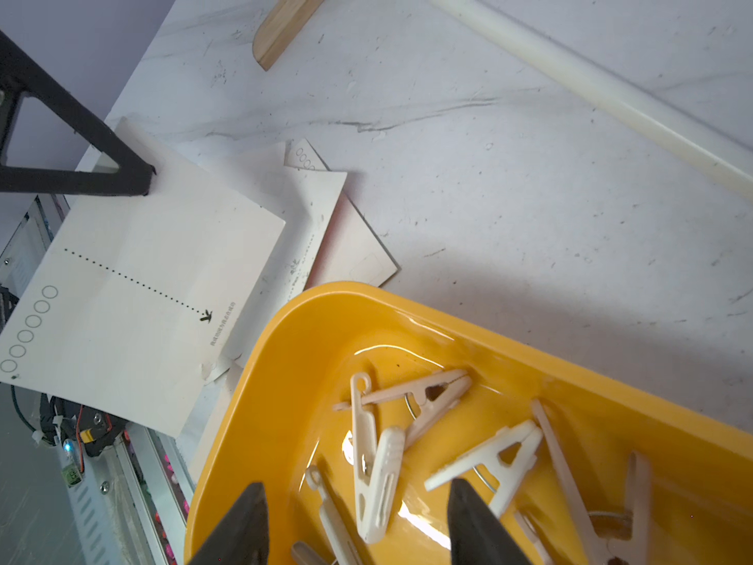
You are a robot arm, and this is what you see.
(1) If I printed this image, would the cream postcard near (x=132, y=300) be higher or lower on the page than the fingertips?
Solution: higher
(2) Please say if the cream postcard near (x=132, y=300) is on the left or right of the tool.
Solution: left
